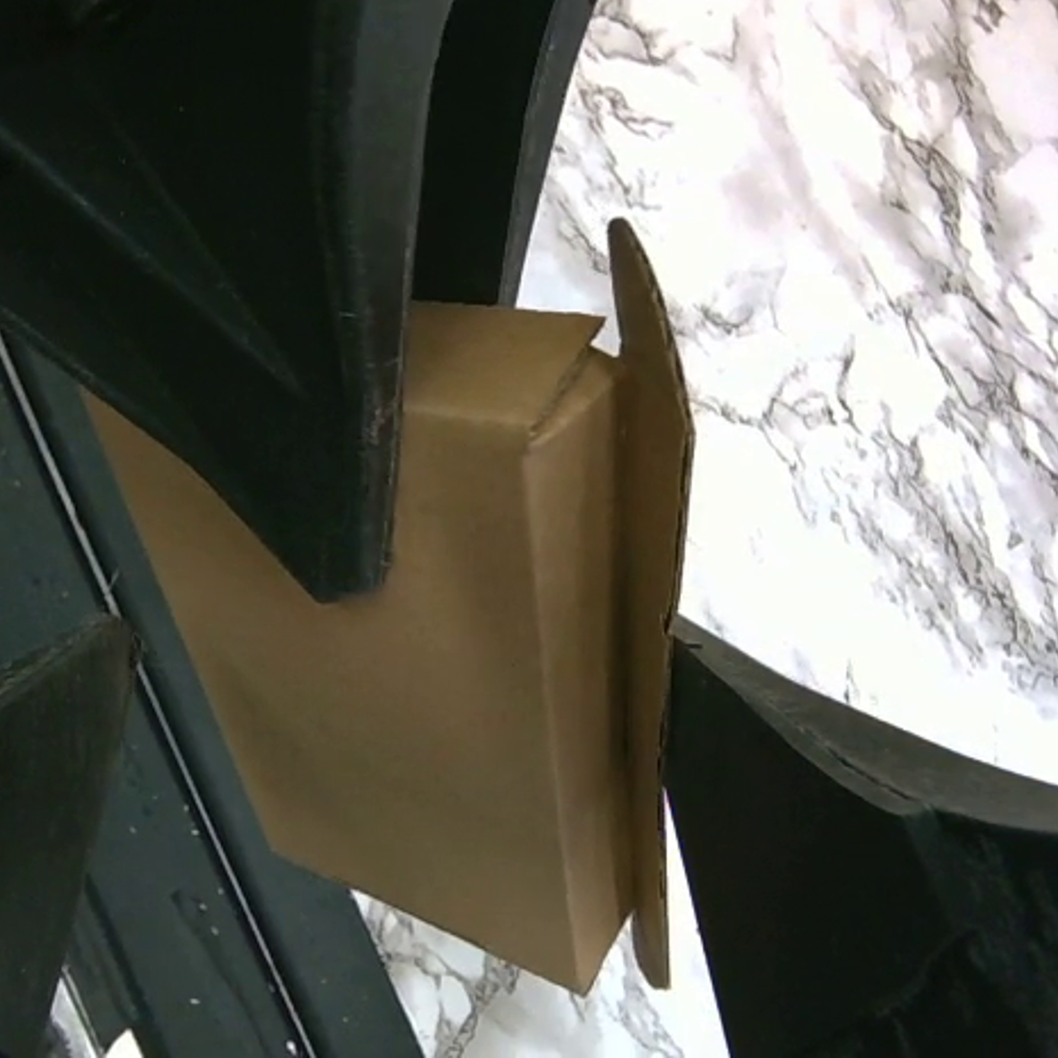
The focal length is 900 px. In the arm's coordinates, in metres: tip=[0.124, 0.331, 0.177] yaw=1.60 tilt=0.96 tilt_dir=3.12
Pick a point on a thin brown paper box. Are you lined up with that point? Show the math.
Thin brown paper box: at (444, 738)
Spot straight below the gripper: (381, 634)
Offset right in the image ≈ 0.009 m
Offset up in the image ≈ -0.017 m
Image right, in the arm's axes = (cos(yaw), sin(yaw)) = (cos(1.60), sin(1.60)) = (-0.029, 1.000)
Image up, in the arm's axes = (-sin(yaw), cos(yaw)) = (-1.000, -0.029)
Move = offset right × image right + offset up × image up = 0.009 × (-0.029, 1.000) + (-0.017) × (-1.000, -0.029) = (0.017, 0.009) m
New position = tip + move = (0.124, 0.331) + (0.017, 0.009) = (0.141, 0.340) m
Length of the move = √(0.017² + 0.009²) = 0.019 m
Lined up (within 0.02 m)? 0.019 < 0.02, so yes
